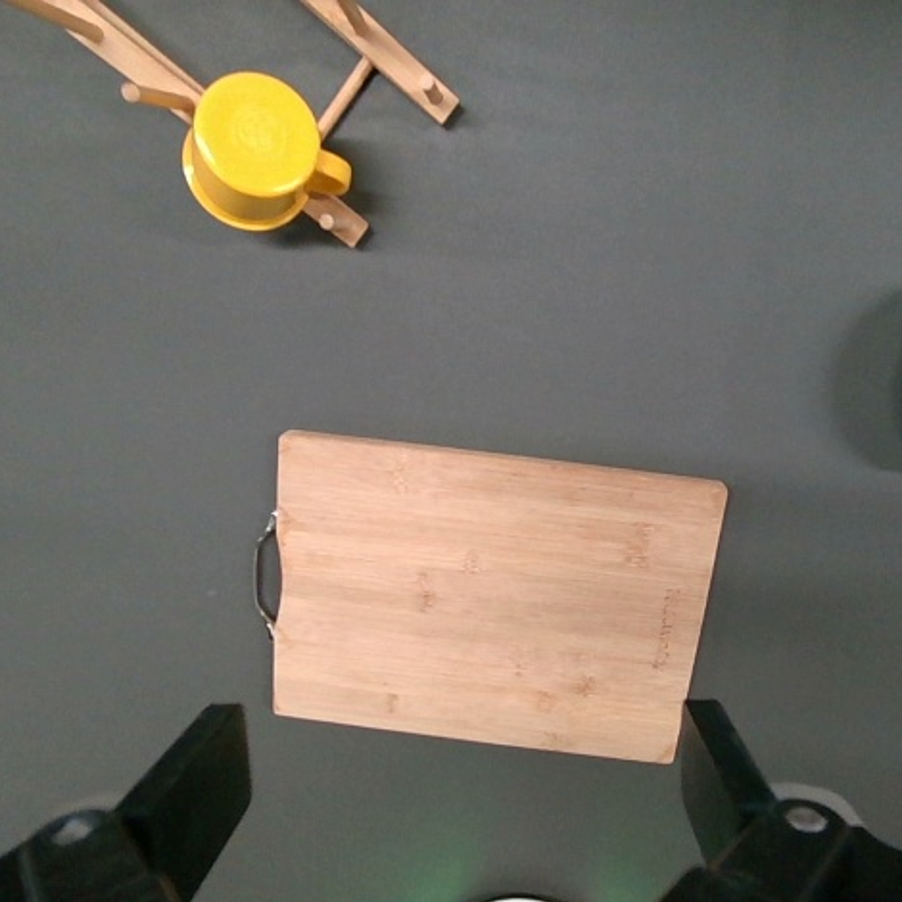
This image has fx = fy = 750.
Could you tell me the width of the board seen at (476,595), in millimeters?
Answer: 324 mm
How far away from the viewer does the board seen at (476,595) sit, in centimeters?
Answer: 57 cm
